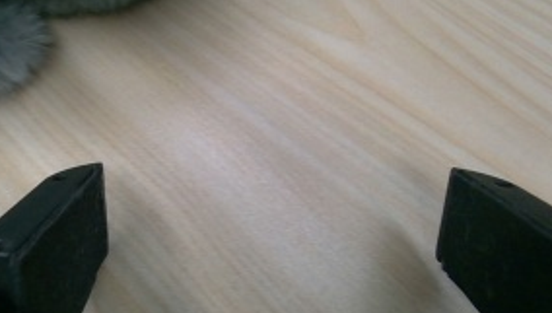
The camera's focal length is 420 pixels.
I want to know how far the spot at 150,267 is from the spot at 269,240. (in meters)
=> Around 0.030 meters.
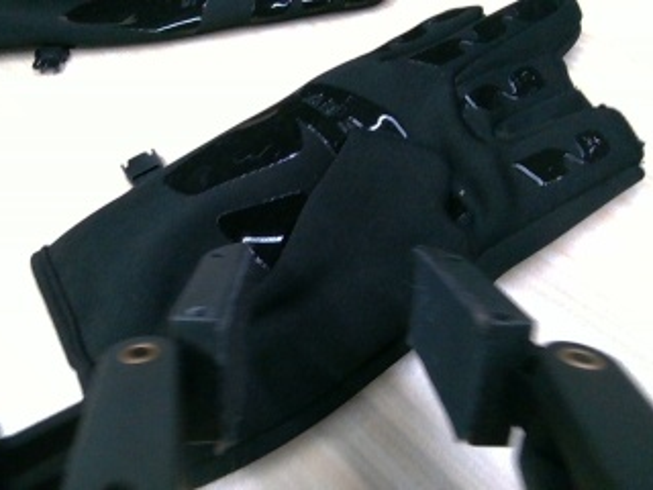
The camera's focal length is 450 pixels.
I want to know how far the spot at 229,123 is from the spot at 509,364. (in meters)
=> Around 0.136 meters.
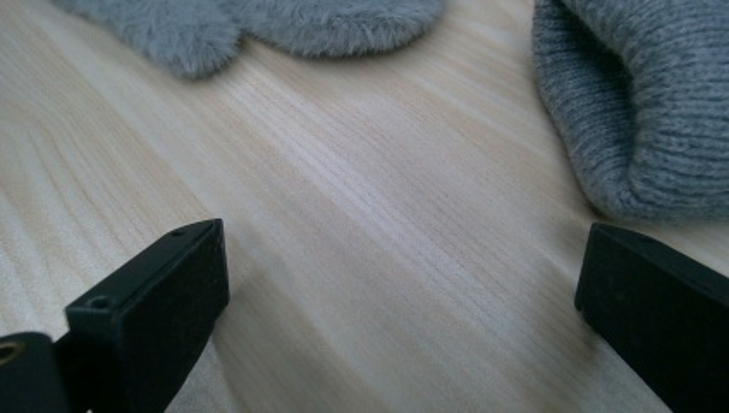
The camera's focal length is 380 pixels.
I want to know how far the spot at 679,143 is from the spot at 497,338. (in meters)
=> Around 0.062 meters.
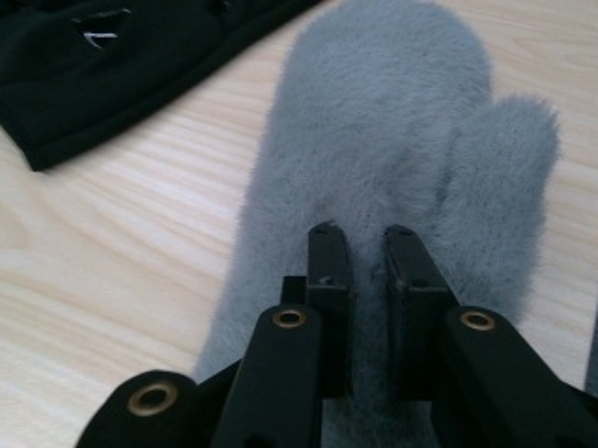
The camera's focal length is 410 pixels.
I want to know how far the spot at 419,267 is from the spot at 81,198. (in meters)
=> Around 0.155 meters.
